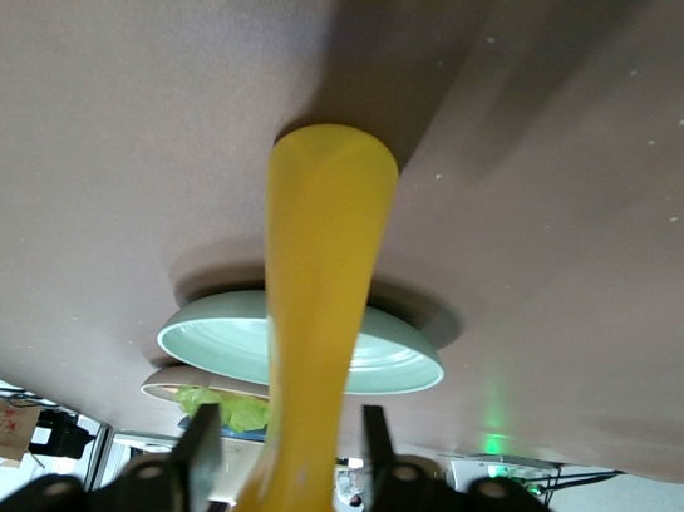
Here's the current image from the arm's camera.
please estimate depth for pixel (15,205)
A. 0.229 m
B. 0.147 m
A

How much distance separates the camera from pixel (601,128)?
A. 0.145 m
B. 0.235 m
A

Report the depth value at pixel (648,38).
A. 0.064 m
B. 0.117 m
C. 0.213 m
D. 0.387 m
B

Less than 0.1 m from the camera: is that where pixel (1,272) is?
A. No
B. Yes
A

Less than 0.4 m between the lens and pixel (447,239)?
A. Yes
B. No
A

What is the distance between pixel (447,239) and pixel (15,205), measured point to point?
A. 0.098 m
B. 0.206 m
C. 0.432 m
D. 0.047 m
B

Is it the case that pixel (134,346) lies farther from the camera than pixel (239,267)?
A. Yes
B. No
A

